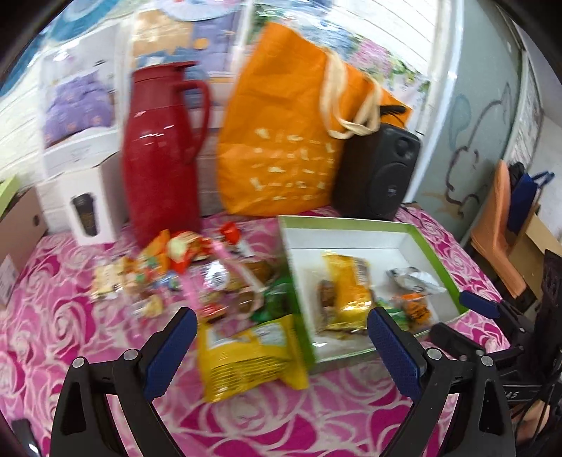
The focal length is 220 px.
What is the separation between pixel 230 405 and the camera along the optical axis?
17.3 cm

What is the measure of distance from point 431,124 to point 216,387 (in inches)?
28.49

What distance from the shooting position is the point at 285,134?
0.320 metres

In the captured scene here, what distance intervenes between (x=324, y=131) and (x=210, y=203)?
274mm

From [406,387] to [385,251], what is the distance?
0.384m

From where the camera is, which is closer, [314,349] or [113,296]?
[314,349]

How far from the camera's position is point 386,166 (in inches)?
13.17

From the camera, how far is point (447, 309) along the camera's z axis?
0.283m

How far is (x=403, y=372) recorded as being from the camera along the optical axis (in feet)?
0.215

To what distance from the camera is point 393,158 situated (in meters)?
0.327

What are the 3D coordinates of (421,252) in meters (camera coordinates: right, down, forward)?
(0.268, 0.012, 0.356)

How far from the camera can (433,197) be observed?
0.656 meters

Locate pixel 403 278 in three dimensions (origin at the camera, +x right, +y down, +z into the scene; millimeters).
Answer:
(187, 49, 296)

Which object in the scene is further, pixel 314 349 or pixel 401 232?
pixel 401 232

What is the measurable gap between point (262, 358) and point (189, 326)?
4.51 inches

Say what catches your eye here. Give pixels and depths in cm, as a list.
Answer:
- pink rose-patterned table (316,422): 17.2 cm
- yellow snack packet (246,355): 18.3 cm

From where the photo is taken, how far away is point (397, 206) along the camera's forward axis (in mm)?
403

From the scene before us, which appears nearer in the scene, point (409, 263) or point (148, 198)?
point (148, 198)
